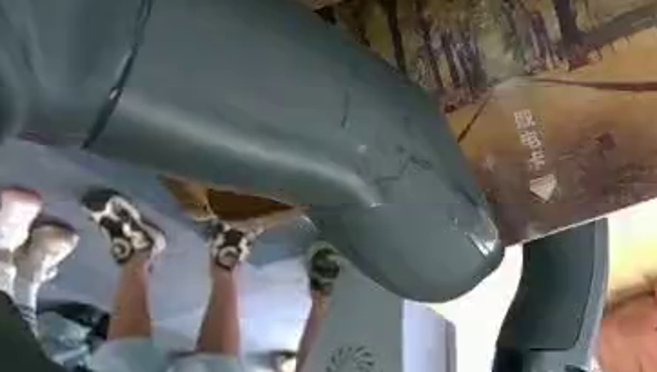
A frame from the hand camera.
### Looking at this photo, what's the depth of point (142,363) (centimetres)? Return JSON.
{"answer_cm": 184.7}

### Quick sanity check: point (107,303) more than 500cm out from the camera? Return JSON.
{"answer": false}

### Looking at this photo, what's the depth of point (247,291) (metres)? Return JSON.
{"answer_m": 2.359}

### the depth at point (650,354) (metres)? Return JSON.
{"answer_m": 0.498}

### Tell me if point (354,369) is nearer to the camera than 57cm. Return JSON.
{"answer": false}

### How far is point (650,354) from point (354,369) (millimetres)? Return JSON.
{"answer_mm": 930}

